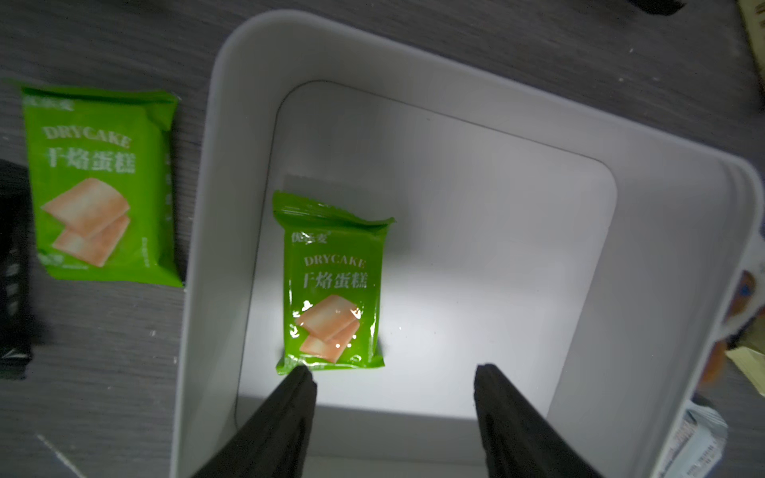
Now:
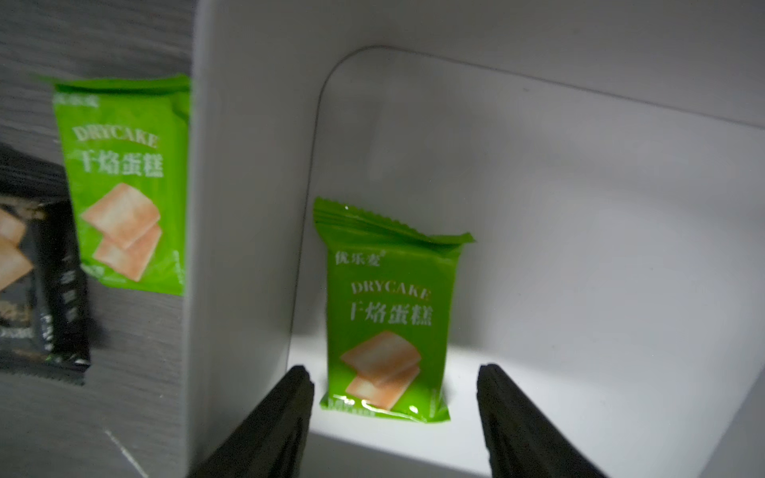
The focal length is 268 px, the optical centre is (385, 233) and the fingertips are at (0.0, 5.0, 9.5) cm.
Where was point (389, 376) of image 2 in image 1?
[336, 332]
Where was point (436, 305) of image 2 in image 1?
[370, 272]
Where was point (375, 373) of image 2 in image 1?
[324, 331]
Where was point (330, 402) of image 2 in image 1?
[285, 362]
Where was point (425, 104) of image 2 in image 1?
[360, 125]
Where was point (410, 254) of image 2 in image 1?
[350, 233]
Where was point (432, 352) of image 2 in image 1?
[368, 309]
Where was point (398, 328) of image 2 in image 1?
[342, 291]
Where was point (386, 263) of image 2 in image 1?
[331, 240]
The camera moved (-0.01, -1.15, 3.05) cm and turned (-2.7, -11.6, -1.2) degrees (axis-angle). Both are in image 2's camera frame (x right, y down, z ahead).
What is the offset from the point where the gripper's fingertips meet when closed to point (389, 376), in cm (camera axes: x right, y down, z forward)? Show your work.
Match in image 1: (336, 332)
Lens distortion: small
With the camera's turn undone = (336, 332) rotated by (2.7, 11.6, 1.2) degrees = (389, 316)
Shift in y = 316 - 376 = -60 px
Pixels from centre = 316 - 233 = 83 px
Depth = (focal length * move down - pixels from centre * move ahead) / shift = (268 * (-1.15) - 83 * 3.05) / (-60) = (-308.2 - 253.15) / (-60) = -561.35 / (-60) = 9.4 cm
Right of the camera ≈ 0.2 cm
Down from the camera ≈ 4.7 cm
Offset = (right, down, depth) - fingertips = (0.2, 4.7, 9.4) - (0.0, 5.0, 9.5) = (0.2, -0.3, -0.1) cm
If I closed now, would that point be between the fingertips? yes
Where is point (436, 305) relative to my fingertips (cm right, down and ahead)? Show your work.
Match in image 1: (370, 272)
Lens distortion: small
With the camera's turn undone = (370, 272) rotated by (2.7, 11.6, 1.2) degrees = (424, 260)
Shift in y = 260 - 305 = -45 px
Pixels from centre = 260 - 233 = 27 px
Depth = (focal length * move down - pixels from centre * move ahead) / shift = (268 * (-1.15) - 27 * 3.05) / (-45) = (-308.2 - 82.35) / (-45) = -390.55 / (-45) = 8.7 cm
Right of the camera = (x - centre x) * depth / focal length = (436 - 385) * 8.7 / 268 = 1.7 cm
Down from the camera = (y - centre y) * depth / focal length = (305 - 233) * 8.7 / 268 = 2.3 cm
Offset = (right, down, depth) - fingertips = (1.7, 2.3, 8.7) - (0.0, 5.0, 9.5) = (1.7, -2.7, -0.8) cm
If I closed now, would that point be between the fingertips? no
